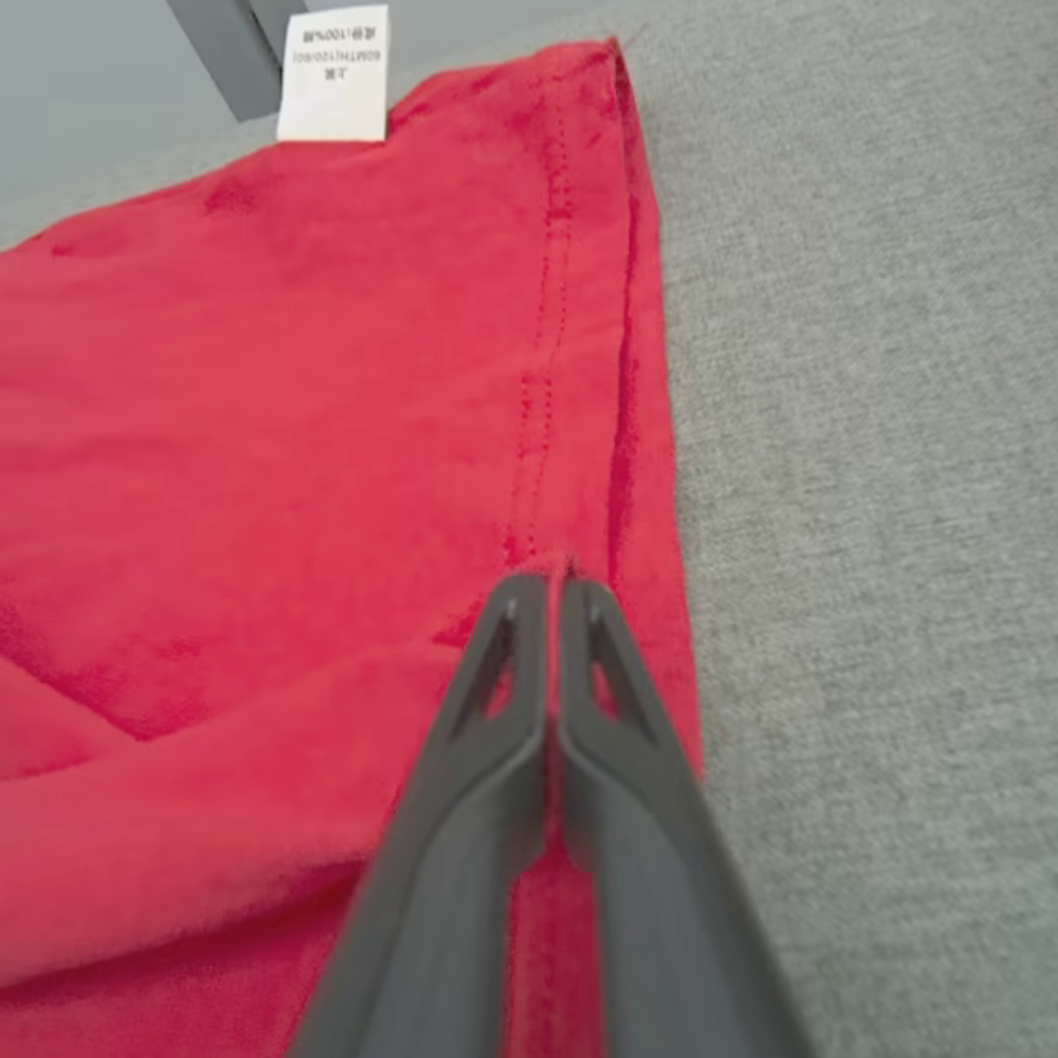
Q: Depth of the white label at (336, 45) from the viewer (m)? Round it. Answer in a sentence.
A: Seen from the camera, the white label at (336, 45) lies at a depth of 0.22 metres.
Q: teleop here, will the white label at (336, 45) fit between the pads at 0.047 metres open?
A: yes
